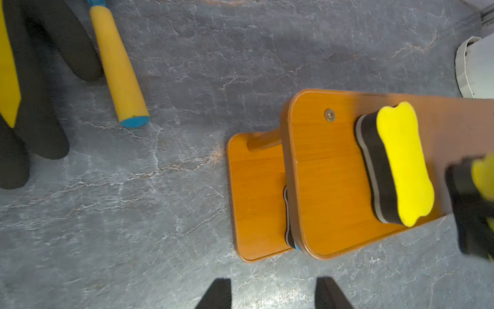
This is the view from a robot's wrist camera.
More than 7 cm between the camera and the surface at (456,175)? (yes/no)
Yes

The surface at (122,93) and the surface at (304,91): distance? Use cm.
The distance is about 16.3 cm.

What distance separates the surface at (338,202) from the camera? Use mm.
Somewhere near 134 mm.

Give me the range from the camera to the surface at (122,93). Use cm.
That's 21.3 cm.

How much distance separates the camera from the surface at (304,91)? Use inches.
Its depth is about 5.2 in.

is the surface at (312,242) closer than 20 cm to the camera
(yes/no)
Yes

